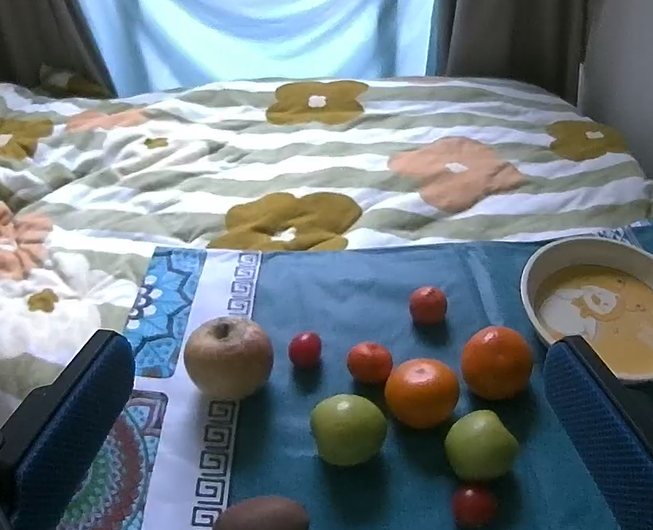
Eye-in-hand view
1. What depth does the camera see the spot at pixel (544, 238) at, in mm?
837 millimetres.
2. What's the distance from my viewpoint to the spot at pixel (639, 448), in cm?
The depth is 6.9 centimetres.
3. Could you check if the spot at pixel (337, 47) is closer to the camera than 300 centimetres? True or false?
true
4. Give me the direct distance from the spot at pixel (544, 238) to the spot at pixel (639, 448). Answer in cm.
It's about 84.7 centimetres.
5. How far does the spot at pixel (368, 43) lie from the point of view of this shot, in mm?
It's about 1591 millimetres away.
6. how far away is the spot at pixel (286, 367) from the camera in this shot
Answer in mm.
It's roughly 426 millimetres from the lens.
